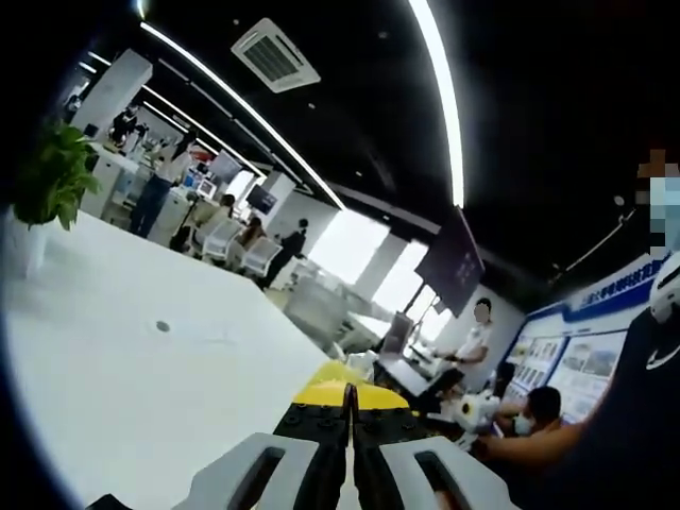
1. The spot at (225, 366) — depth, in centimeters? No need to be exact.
Close to 46 cm.
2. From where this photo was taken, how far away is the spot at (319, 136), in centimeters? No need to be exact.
It's roughly 326 cm from the lens.
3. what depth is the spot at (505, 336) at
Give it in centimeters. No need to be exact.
Roughly 355 cm from the viewpoint.
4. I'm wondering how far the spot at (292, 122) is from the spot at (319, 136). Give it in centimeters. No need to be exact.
Best guess: 57 cm.
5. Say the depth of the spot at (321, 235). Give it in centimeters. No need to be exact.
I'd say 563 cm.
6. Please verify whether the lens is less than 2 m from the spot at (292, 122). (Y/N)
N
